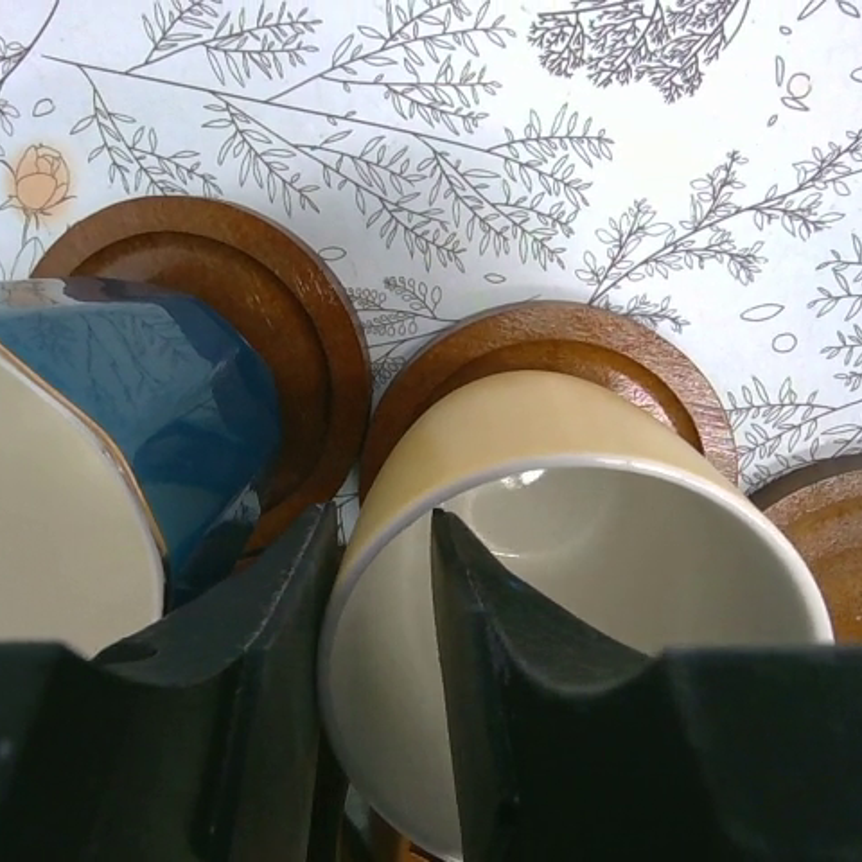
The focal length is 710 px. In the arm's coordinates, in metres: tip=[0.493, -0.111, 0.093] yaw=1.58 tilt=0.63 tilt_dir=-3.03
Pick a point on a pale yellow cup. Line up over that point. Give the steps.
Pale yellow cup: pixel (580, 492)
Where the gripper would land: (383, 522)
Gap right in the image ≈ 0.052 m
Gap up in the image ≈ -0.010 m, after correcting for the viewing angle (in raw pixels, the point is above the landing spot)
Image right, in the arm's axes = (cos(yaw), sin(yaw)) = (cos(1.58), sin(1.58)) = (-0.009, 1.000)
Image up, in the arm's axes = (-sin(yaw), cos(yaw)) = (-1.000, -0.009)
Move = gap right × image right + gap up × image up = 0.052 × (-0.009, 1.000) + (-0.010) × (-1.000, -0.009) = (0.010, 0.052) m
Goal = tip + move = (0.493, -0.111) + (0.010, 0.052) = (0.503, -0.059) m
Distance to move = √(0.010² + 0.052²) = 0.053 m
Lined up already (within 0.02 m)? 0.053 ≥ 0.02, so no
